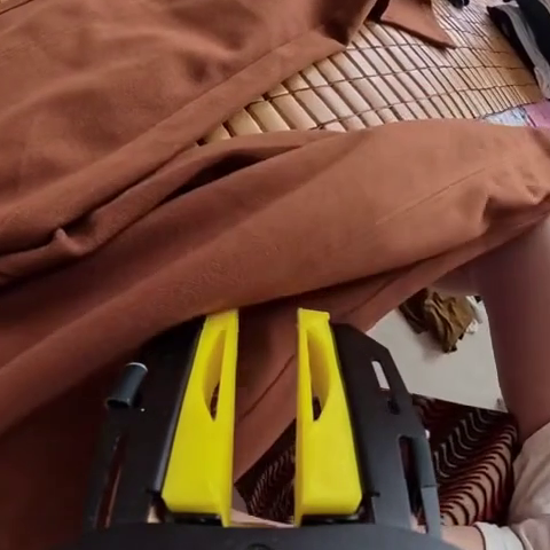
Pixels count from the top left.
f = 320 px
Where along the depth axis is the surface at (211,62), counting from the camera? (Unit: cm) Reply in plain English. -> The camera is separated from the surface at (211,62) by 22.0 centimeters.
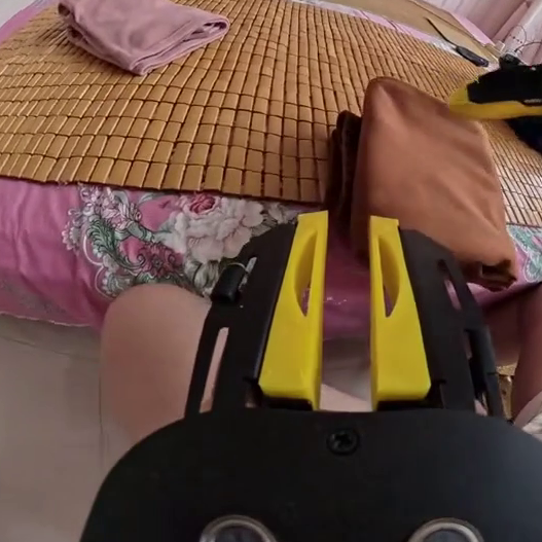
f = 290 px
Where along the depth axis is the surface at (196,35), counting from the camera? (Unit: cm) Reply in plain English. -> The camera is separated from the surface at (196,35) by 46.3 centimeters.
